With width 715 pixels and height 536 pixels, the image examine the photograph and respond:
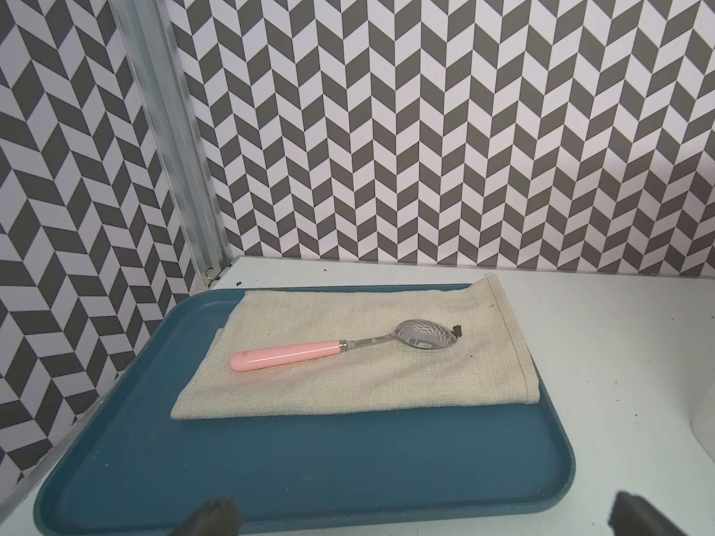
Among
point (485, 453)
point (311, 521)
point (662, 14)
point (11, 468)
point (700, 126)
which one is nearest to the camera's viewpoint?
point (311, 521)

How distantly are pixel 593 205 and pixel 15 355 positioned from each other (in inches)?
22.23

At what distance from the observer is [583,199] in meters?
0.438

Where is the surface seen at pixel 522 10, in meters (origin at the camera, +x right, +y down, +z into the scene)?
(0.163, -0.236, 0.371)

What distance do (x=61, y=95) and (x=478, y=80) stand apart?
14.73 inches

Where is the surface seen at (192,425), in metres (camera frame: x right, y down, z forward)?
(-0.114, 0.106, 0.288)

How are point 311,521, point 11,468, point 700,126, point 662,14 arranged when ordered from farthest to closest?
point 700,126, point 662,14, point 11,468, point 311,521

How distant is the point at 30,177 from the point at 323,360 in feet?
0.841

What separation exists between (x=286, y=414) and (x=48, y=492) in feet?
0.452

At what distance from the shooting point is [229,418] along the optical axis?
0.289 m

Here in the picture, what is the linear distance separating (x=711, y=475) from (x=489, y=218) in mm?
315

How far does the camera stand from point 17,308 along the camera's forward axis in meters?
0.321

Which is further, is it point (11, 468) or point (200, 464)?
point (11, 468)

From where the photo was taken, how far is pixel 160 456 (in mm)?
270

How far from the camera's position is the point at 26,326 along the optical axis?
12.92 inches

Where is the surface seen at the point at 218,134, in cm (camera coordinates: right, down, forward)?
(-15.4, -14.2, 47.7)

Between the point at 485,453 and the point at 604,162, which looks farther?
the point at 604,162

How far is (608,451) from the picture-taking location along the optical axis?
23.9cm

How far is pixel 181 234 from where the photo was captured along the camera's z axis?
1.650 feet

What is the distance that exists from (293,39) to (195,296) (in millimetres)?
267

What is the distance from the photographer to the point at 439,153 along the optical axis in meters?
0.446

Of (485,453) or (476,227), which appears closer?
(485,453)

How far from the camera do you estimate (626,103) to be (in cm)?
38.7
